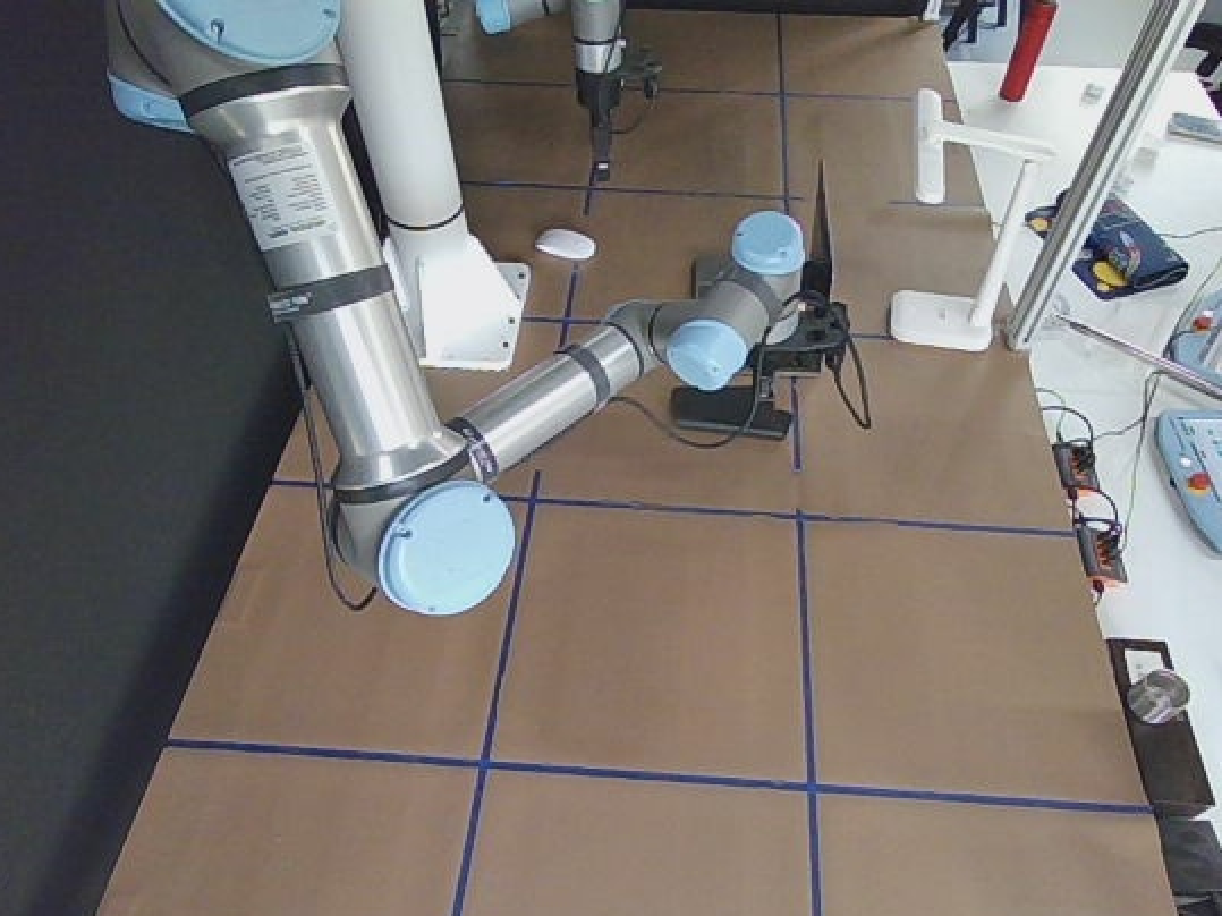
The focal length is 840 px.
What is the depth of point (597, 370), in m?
0.927
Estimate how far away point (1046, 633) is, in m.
1.126
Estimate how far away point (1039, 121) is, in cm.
207.0
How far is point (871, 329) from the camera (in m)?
1.479
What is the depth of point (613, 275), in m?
1.560
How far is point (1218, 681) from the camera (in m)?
1.197
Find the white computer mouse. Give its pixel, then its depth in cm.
(561, 241), 157.8 cm
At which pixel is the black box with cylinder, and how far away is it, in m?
(1155, 694), 1.085 m
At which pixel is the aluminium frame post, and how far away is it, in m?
(1021, 332), 1.413 m
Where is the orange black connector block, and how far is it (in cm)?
(1096, 515), 136.2 cm
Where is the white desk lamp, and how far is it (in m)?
(946, 320), 1.452 m
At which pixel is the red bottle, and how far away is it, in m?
(1032, 35), 2.004 m
